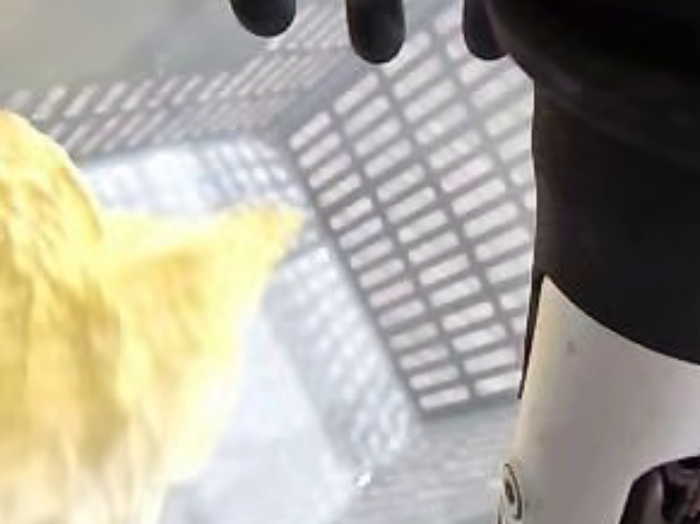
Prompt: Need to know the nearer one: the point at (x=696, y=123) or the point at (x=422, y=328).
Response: The point at (x=696, y=123)

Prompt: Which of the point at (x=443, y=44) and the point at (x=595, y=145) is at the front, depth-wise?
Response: The point at (x=595, y=145)

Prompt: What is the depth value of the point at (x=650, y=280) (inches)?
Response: 2.8 inches

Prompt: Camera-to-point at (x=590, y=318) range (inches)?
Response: 3.1 inches

